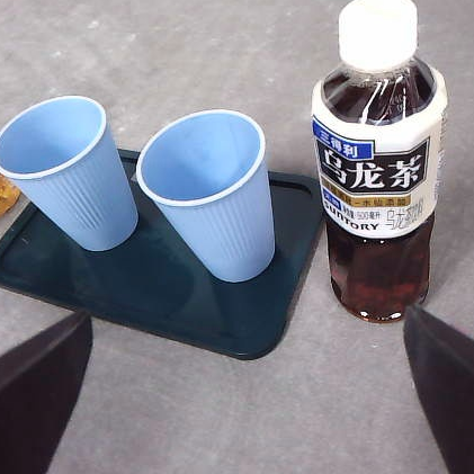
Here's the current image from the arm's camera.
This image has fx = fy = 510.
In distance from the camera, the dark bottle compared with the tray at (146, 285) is closer.
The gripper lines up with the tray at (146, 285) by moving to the left.
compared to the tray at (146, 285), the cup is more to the left in this shot.
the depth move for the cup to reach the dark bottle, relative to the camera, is closer
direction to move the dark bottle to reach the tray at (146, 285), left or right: left
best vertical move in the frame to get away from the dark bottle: down
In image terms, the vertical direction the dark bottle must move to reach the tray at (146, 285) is down.
